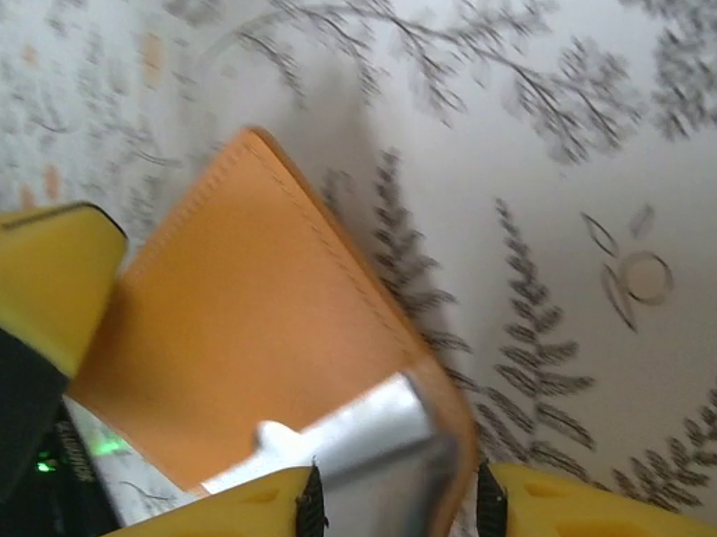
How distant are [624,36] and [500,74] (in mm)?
21

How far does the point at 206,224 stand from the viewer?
124 millimetres

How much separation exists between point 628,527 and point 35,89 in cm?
32.9

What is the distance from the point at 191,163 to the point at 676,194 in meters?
0.146

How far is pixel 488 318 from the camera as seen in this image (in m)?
0.101

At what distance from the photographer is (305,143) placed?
13.5 cm

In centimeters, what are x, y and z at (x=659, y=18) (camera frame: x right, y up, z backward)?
(4.2, 3.5, -7.4)

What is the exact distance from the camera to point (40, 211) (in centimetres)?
15.0

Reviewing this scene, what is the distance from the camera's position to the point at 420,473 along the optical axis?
106 millimetres

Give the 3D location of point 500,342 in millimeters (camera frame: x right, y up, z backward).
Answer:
(26, -14, -99)

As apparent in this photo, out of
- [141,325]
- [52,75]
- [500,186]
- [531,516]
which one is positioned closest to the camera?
[531,516]

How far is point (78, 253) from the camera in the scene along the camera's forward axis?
0.456 ft

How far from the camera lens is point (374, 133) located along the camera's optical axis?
0.385ft

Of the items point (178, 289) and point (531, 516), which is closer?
point (531, 516)

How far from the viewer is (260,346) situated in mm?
129

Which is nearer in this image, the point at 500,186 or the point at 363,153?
the point at 500,186

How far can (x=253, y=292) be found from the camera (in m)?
0.124

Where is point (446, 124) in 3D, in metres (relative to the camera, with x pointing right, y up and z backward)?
(0.017, 0.027, -0.103)

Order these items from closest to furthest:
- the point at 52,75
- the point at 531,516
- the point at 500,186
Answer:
the point at 531,516, the point at 500,186, the point at 52,75

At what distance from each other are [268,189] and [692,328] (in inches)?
3.18

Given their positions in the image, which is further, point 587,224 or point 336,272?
point 336,272

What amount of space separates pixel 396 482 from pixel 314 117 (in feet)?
0.278

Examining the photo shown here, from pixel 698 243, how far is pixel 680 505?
1.58 inches
